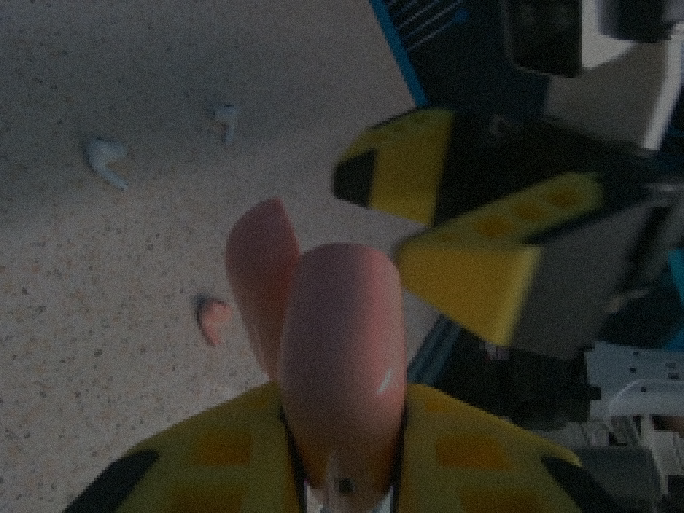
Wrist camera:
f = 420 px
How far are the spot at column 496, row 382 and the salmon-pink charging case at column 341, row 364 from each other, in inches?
17.3 inches
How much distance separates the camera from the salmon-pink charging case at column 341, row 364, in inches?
2.4 inches
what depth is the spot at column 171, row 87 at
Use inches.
12.1 inches
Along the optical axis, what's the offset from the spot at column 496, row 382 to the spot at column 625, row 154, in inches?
-12.2 inches
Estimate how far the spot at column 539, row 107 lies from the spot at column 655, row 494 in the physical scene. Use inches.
25.6 inches
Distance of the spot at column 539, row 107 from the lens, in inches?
23.8 inches
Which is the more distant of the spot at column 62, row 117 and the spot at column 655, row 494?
the spot at column 655, row 494
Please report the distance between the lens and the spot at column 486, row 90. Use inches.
24.8 inches
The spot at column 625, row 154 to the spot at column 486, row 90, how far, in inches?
21.7 inches
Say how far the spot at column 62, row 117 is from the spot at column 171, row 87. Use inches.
3.4 inches
